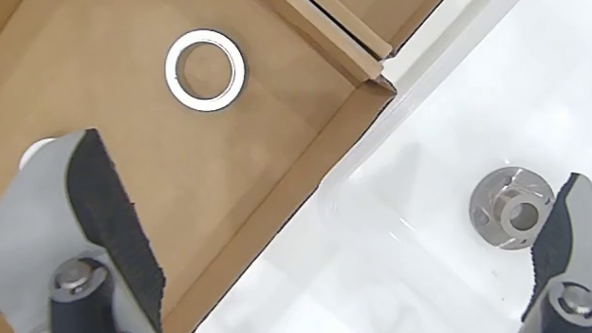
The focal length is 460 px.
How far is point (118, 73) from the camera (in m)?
0.29
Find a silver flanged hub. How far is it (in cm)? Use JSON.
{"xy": [508, 211], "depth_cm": 28.5}
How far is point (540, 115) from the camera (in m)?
0.30
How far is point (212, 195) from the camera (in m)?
0.30
